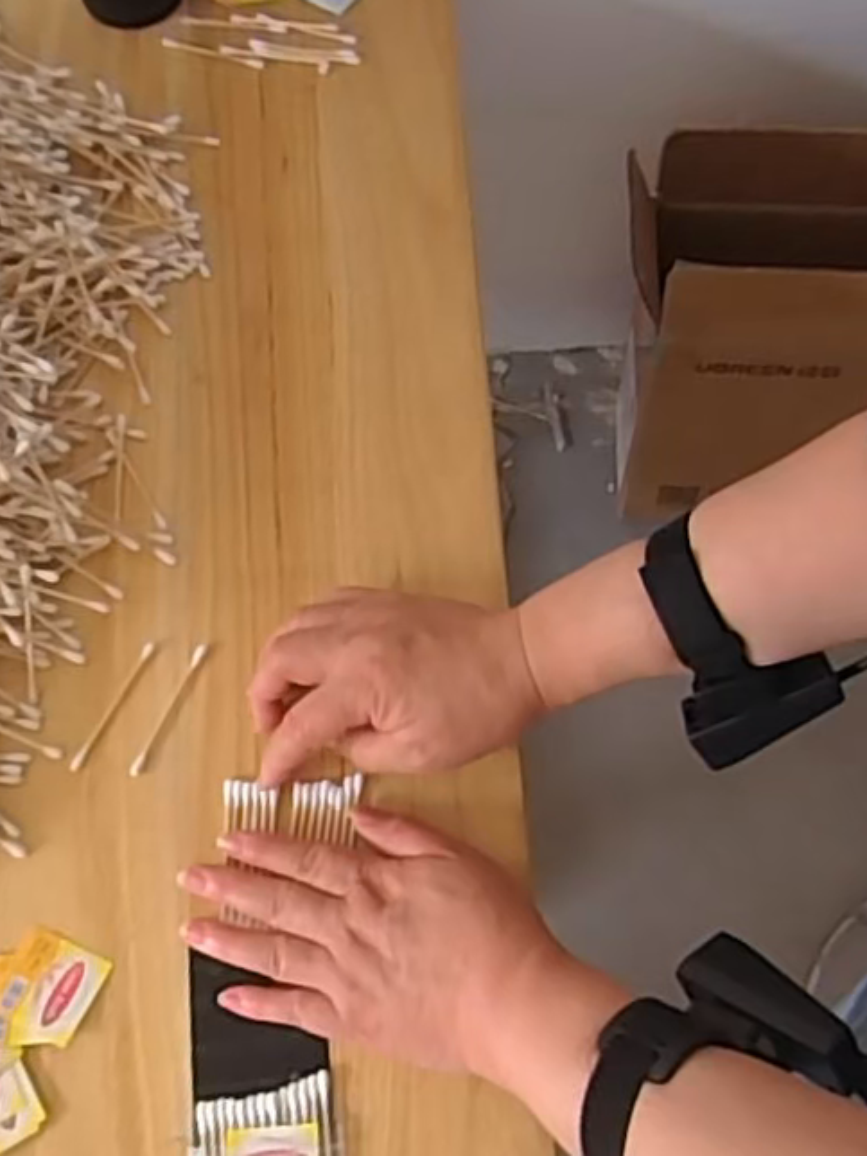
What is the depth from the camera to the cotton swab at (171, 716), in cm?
52.9
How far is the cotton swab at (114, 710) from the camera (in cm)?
53.3
